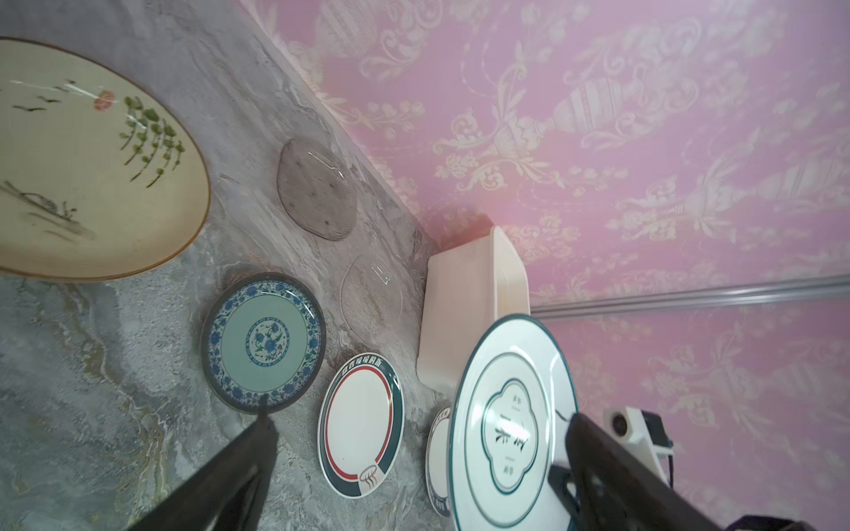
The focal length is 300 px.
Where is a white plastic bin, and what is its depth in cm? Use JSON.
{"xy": [476, 284], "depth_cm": 59.5}
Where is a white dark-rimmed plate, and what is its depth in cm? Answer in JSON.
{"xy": [515, 401], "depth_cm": 25.3}
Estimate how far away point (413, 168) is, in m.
0.625
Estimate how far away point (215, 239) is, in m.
0.338
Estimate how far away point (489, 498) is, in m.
0.218
